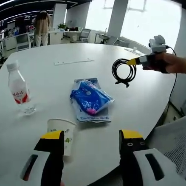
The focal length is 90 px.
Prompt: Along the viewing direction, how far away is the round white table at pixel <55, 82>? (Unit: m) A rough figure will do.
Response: 0.37

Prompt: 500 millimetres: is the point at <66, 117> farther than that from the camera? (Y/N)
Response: N

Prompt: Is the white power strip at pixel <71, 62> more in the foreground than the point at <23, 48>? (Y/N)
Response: Y

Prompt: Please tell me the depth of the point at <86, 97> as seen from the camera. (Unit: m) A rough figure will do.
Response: 0.31

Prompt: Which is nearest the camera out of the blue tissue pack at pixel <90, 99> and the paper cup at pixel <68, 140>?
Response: paper cup

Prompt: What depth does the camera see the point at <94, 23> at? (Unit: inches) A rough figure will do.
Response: 125

